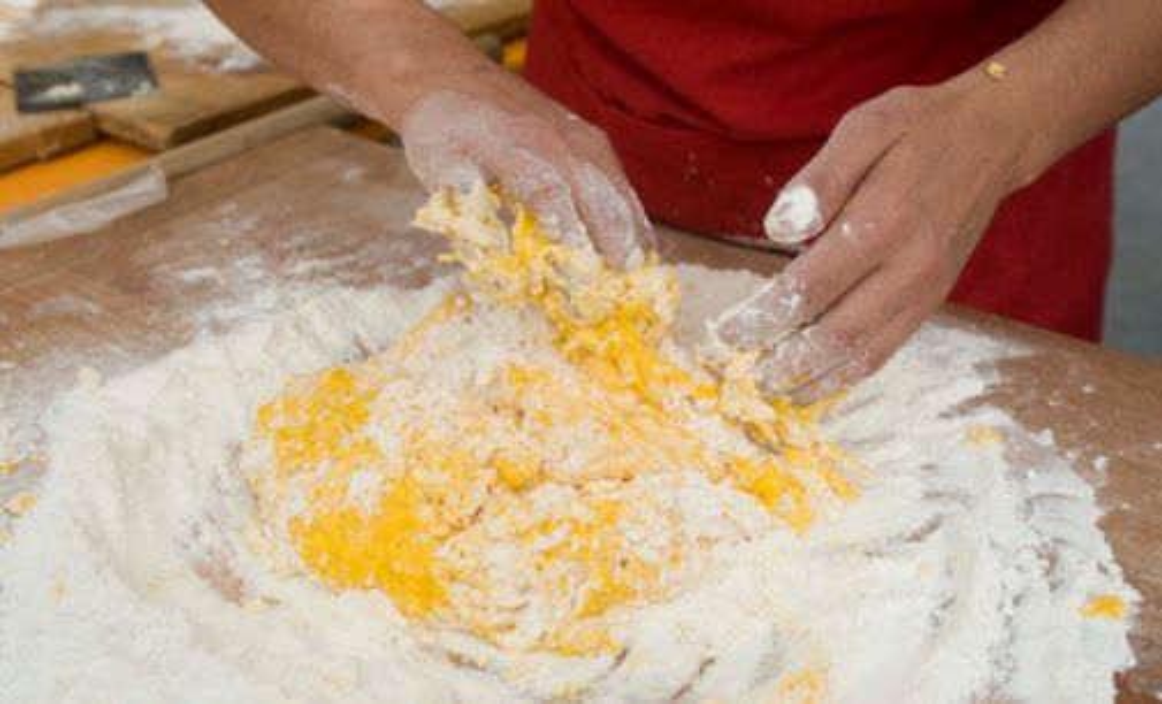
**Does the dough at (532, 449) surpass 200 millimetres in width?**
Yes.

